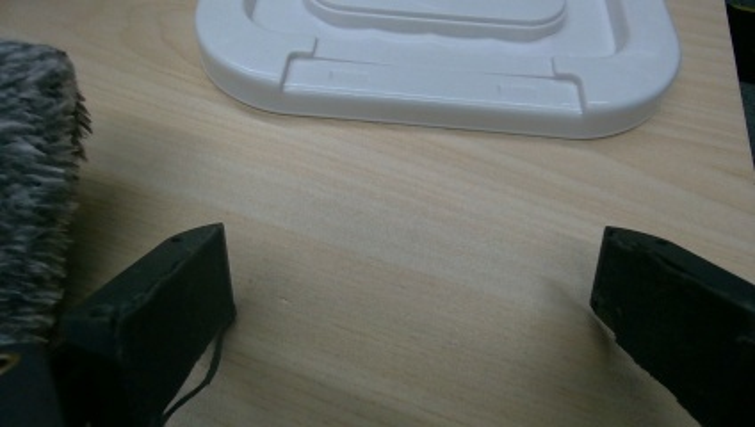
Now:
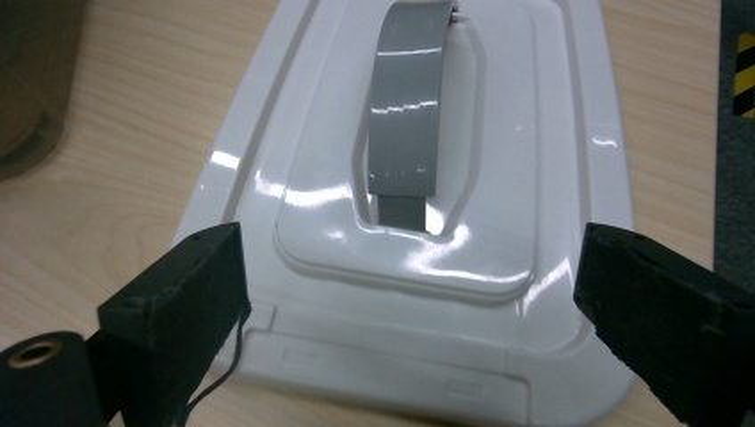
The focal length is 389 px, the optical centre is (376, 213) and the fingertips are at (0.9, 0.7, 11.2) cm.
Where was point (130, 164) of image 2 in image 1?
out of view
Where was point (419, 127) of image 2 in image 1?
out of view
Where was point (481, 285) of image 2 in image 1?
[518, 15]
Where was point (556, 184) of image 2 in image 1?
out of view
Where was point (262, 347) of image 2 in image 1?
[306, 71]
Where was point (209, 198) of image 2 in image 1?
out of view
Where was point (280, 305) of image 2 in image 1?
[318, 43]
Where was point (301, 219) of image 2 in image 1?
out of view
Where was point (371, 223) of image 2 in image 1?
out of view
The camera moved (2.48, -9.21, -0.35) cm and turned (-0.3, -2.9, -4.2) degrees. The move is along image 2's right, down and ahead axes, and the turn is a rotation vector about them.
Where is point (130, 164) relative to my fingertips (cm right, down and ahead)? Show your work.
In image 1: out of view, so can't triangulate
Depth ≈ 17.2 cm
Right of the camera = (x − centre x) × depth / focal length = (130 − 376) × 17.2 / 389 = -10.9 cm
Down from the camera = (y − centre y) × depth / focal length = (164 − 213) × 17.2 / 389 = -2.2 cm
Offset = (right, down, depth) − fingertips = (-10.9, -2.2, 17.2) − (0.9, 0.7, 11.2) = (-11.8, -2.9, 6.0) cm
If I closed now, would that point be between the fingertips? no
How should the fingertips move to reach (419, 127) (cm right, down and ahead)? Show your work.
In image 1: out of view, so can't triangulate
Depth ≈ 13.3 cm
Right of the camera = (x − centre x) × depth / focal length = (419 − 376) × 13.3 / 389 = 1.5 cm
Down from the camera = (y − centre y) × depth / focal length = (127 − 213) × 13.3 / 389 = -2.9 cm
Offset = (right, down, depth) − fingertips = (1.5, -2.9, 13.3) − (0.9, 0.7, 11.2) = (0.6, -3.6, 2.1) cm
If I closed now, would that point be between the fingertips? no
